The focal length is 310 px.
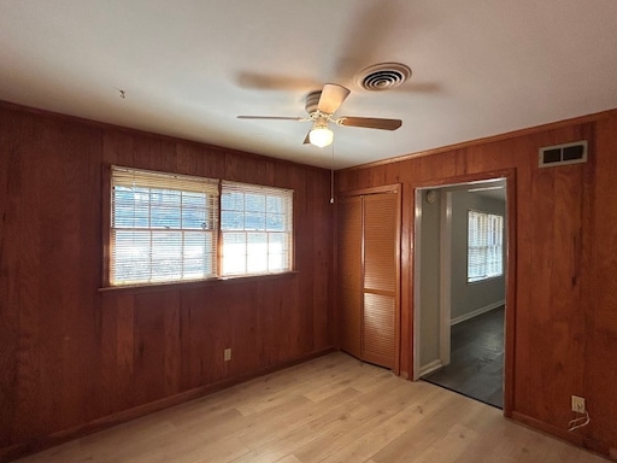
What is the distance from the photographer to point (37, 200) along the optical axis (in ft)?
7.24

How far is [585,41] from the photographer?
1.47m

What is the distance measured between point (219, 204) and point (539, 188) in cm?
282

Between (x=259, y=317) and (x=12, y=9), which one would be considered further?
(x=259, y=317)

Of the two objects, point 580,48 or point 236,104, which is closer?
point 580,48

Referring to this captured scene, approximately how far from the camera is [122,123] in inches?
98.7

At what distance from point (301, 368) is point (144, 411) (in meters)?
1.69

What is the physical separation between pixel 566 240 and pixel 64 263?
3.83 metres

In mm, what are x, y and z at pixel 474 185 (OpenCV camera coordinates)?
(1778, -491, 3390)

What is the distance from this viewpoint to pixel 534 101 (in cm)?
210

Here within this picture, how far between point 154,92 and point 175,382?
8.05 ft

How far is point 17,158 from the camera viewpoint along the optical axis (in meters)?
2.14

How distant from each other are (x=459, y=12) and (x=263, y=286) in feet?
9.47

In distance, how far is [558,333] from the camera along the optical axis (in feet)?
7.95

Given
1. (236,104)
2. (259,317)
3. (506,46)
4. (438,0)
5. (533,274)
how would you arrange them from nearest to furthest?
1. (438,0)
2. (506,46)
3. (236,104)
4. (533,274)
5. (259,317)

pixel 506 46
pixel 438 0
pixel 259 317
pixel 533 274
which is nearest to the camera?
pixel 438 0

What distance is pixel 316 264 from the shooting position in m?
4.02

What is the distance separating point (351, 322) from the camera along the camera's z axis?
4.03 m

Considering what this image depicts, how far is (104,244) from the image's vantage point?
2456 mm

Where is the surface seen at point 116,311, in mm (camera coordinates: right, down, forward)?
(-1598, 670, 2512)

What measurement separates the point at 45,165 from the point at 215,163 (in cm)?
133

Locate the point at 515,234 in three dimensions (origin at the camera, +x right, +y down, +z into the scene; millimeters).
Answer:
(1743, 33, 2658)

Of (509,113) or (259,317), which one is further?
(259,317)
